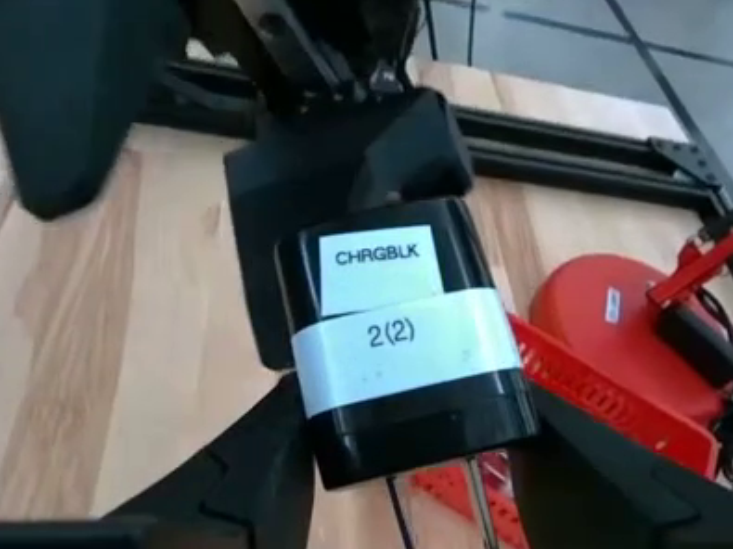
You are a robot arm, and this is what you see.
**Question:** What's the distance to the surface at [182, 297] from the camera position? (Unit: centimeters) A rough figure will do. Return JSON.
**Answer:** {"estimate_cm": 38}

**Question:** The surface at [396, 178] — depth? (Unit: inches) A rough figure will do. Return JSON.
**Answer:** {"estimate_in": 6}

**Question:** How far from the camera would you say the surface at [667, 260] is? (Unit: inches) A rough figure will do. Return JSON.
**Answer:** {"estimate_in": 21}

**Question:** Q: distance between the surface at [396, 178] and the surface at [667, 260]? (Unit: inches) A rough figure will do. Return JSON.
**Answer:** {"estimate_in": 18}

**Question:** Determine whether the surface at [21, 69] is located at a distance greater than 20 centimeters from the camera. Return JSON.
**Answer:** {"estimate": false}

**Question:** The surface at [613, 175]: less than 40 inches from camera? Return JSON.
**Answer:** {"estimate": true}

